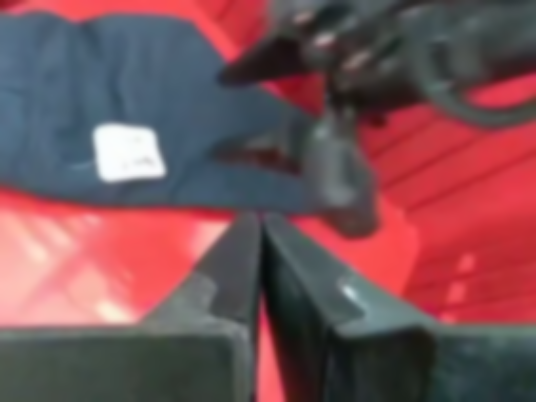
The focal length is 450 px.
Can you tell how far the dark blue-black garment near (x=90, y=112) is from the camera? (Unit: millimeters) 288 millimetres
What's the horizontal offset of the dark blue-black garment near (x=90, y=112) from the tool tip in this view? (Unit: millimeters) 92 millimetres left
